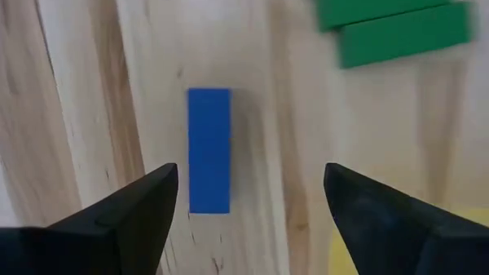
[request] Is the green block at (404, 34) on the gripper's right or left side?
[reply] right
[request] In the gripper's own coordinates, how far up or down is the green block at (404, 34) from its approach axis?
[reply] up by 56 mm
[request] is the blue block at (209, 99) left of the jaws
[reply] yes
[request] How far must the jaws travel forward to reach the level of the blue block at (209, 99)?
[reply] 35 mm
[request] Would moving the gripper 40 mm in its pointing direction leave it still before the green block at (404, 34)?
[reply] yes
